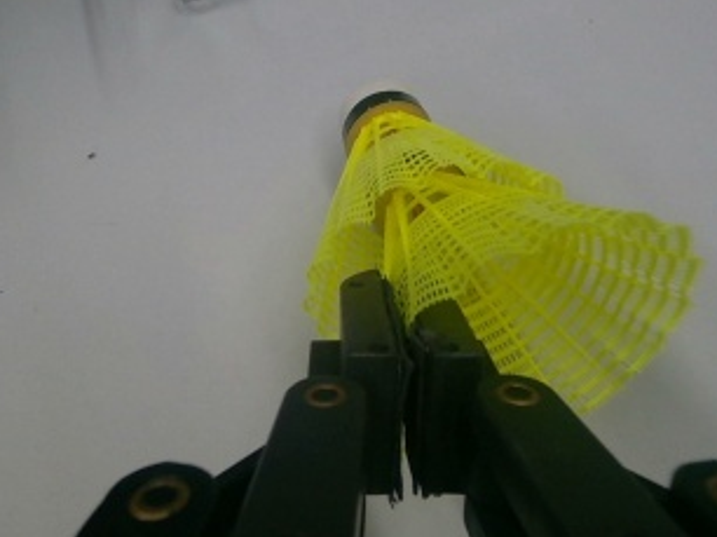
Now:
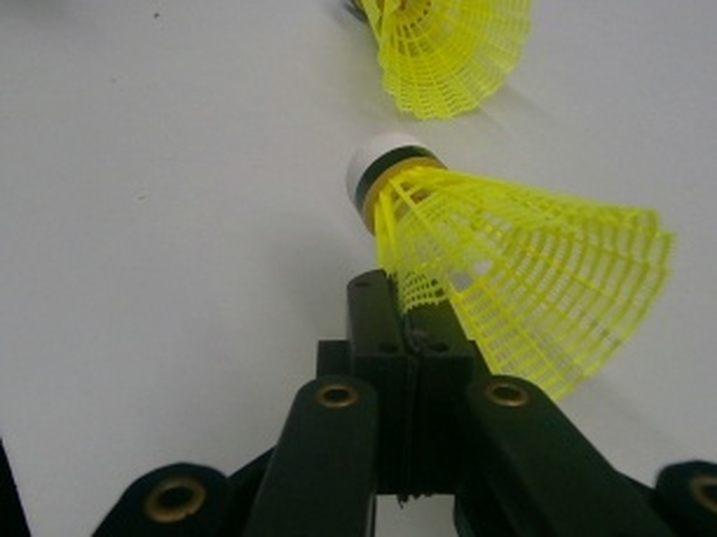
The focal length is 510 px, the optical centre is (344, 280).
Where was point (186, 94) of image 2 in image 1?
[75, 329]
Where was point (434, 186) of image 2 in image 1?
moved
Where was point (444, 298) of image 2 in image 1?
moved
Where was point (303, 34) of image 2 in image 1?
[273, 200]
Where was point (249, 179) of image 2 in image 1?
hidden
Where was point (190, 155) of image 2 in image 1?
[41, 462]
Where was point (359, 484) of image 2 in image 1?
on the gripper
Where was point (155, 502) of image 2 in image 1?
on the gripper
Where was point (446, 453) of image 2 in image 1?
on the gripper
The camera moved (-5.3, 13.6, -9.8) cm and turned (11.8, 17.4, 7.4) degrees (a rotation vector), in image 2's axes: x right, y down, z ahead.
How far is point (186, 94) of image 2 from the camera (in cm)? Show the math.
Same point in image 1: (75, 329)
Lens distortion: small
With the camera's turn undone = (75, 329) rotated by (-11.8, -17.4, -7.4) degrees = (-175, 526)
Disparity in y = 526 - 94 = 432 px
Pixels from centre = 526 - 280 = 246 px
Depth = (focal length * move down - pixels from centre * move ahead) / disparity = (510 * 13.6 - 246 * (-9.8)) / 432 = (6936 - (-2410.8)) / 432 = 9346.8 / 432 = 21.6 cm
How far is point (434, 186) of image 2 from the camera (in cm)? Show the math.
Same point in image 1: it moved, so can't triangulate
Depth by eye ~ 12.2 cm
